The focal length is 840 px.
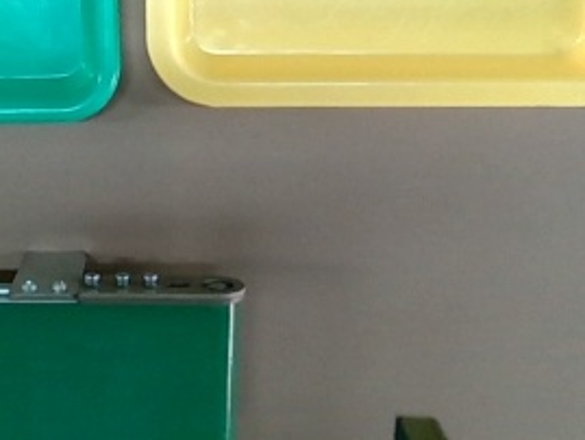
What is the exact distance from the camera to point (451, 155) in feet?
1.587

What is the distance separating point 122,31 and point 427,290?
0.229m

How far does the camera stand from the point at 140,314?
16.39 inches

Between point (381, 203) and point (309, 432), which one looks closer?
point (381, 203)

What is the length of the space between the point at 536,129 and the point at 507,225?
5.7 centimetres

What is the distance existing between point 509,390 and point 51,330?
0.278 meters

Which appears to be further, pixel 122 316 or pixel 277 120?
pixel 277 120

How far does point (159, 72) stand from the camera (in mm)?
426

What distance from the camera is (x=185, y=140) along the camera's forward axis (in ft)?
1.512

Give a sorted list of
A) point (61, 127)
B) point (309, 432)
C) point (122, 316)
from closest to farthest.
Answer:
point (122, 316) < point (61, 127) < point (309, 432)

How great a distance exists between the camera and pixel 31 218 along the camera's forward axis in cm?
46.2

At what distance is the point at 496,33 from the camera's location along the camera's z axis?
1.540 feet

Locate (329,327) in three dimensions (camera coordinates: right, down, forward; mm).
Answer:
(20, 61, 503)

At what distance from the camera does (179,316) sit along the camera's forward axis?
420mm

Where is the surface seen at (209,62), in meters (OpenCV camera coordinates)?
(-0.044, -0.084, 0.441)

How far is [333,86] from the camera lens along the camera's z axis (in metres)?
0.440

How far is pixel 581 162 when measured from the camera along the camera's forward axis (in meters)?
0.495

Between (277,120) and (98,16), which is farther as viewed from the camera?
(277,120)

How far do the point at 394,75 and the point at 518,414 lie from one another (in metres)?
0.226

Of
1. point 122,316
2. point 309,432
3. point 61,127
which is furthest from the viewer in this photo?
point 309,432

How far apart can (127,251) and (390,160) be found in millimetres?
157

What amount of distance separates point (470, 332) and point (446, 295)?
28mm

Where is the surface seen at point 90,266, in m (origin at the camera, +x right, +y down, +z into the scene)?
(-0.114, 0.026, 0.469)
